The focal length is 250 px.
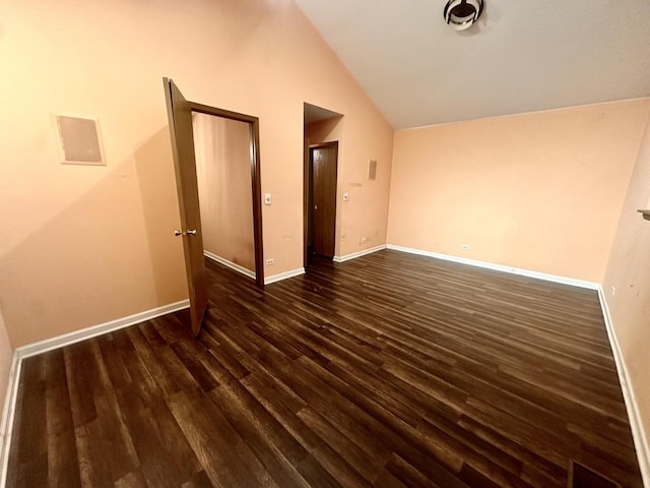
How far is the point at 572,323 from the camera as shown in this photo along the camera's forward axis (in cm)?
267

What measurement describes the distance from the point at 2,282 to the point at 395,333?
10.5 ft

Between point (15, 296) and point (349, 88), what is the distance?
458 centimetres

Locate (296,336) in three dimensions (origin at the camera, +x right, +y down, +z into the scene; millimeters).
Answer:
(-272, 862, 2328)

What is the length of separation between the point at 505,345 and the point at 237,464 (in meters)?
2.33

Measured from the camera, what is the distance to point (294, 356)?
205 cm

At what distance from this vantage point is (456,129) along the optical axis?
454cm

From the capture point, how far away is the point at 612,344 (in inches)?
89.6

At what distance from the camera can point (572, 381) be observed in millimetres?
1850

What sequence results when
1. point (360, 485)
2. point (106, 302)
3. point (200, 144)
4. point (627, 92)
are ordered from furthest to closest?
1. point (200, 144)
2. point (627, 92)
3. point (106, 302)
4. point (360, 485)

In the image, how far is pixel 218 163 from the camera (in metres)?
4.13

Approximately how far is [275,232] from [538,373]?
308 cm

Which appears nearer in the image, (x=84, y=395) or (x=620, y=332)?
(x=84, y=395)

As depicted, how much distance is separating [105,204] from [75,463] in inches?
72.9

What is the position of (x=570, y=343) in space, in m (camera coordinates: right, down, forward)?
(2.30, 0.93, 2.33)

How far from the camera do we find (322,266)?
435 centimetres

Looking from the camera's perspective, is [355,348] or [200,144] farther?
[200,144]

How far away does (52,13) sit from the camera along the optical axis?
1.80 metres

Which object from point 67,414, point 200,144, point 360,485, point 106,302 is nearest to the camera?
point 360,485

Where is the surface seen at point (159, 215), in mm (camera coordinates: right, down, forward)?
(-1652, -290, 2484)

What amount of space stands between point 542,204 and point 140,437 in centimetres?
533

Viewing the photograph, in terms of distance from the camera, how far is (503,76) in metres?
3.27

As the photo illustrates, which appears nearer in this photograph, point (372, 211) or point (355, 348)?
point (355, 348)
